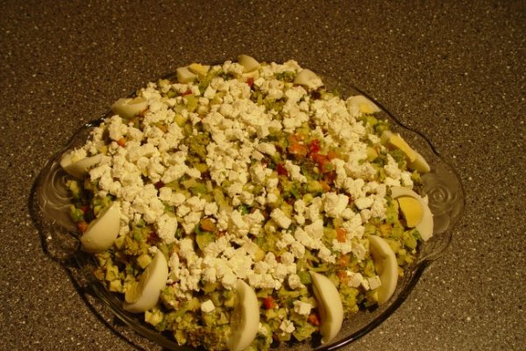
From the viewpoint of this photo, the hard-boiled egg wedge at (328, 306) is 22.5 in away.
